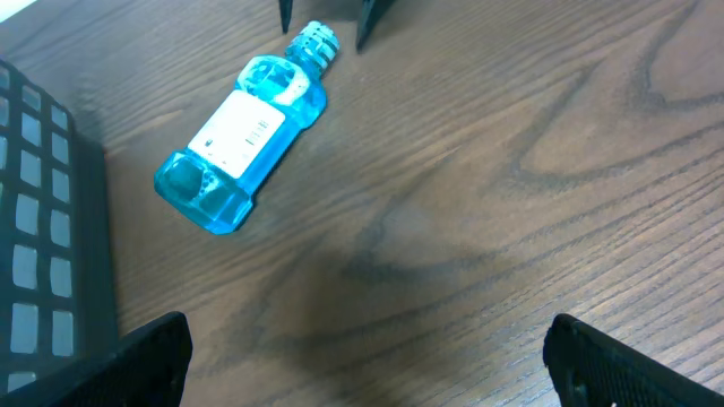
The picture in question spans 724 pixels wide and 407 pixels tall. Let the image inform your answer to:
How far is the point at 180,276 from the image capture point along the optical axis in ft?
0.848

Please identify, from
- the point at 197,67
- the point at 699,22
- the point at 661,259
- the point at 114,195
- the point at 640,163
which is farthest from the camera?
the point at 197,67

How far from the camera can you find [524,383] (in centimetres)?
18.6

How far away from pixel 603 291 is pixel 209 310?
9.31 inches

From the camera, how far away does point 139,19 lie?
0.402m

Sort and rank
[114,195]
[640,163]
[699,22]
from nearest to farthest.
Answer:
[640,163] < [699,22] < [114,195]

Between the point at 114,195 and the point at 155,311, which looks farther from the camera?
the point at 114,195

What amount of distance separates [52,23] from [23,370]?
0.459m

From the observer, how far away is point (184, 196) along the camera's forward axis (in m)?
0.226

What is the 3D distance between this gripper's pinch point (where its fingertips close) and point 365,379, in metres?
0.127

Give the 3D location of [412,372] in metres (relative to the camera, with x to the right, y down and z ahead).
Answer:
(0.026, 0.092, 0.200)

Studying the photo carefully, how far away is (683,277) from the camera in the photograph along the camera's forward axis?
18.7 cm

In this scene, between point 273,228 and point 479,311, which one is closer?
point 479,311

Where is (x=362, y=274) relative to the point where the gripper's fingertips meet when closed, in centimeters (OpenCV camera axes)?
(0.0, 1.0, 13.3)

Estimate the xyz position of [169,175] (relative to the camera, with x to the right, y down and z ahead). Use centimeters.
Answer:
(-12.1, -1.8, 22.8)

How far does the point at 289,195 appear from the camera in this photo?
264 millimetres

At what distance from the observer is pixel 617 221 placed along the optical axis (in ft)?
0.672

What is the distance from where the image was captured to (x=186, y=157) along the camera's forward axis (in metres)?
0.233

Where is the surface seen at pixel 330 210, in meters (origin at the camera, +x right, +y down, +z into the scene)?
(-0.023, 0.005, 0.251)

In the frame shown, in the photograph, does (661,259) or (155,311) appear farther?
(155,311)

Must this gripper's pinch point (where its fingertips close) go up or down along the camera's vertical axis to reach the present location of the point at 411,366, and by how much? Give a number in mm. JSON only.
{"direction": "down", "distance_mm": 56}

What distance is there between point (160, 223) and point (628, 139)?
1.076 ft

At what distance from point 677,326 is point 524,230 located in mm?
84

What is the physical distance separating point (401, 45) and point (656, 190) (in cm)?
20.2

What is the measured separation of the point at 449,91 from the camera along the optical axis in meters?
0.266

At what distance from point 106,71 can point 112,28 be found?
0.225 feet

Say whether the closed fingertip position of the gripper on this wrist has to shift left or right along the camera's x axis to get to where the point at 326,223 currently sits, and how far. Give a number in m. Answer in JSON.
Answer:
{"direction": "left", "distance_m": 0.025}
